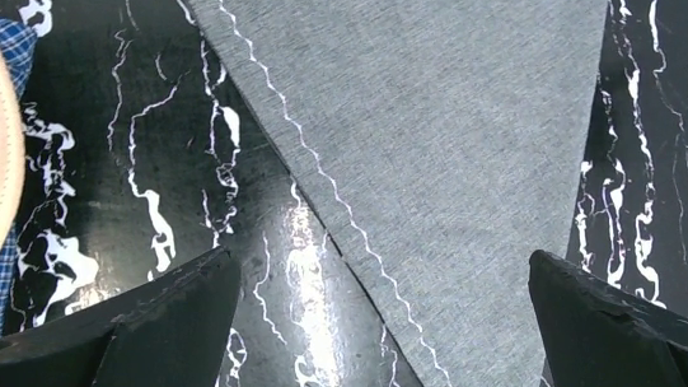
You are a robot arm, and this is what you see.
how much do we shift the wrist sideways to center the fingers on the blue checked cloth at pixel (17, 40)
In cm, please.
left: 16.1 cm

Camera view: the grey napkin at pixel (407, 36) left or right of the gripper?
right

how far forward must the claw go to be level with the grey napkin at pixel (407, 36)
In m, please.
around 0.255 m

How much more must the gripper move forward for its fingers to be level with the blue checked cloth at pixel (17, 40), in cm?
around 10.4 cm

